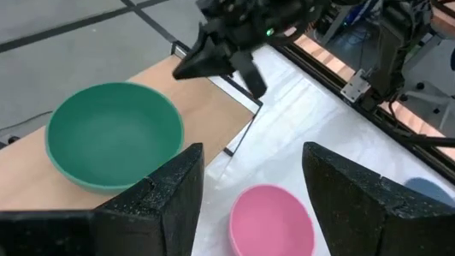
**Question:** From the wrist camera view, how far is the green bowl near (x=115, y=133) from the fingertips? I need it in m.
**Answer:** 0.288

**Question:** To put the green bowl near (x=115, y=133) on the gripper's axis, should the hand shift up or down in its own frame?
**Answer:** down

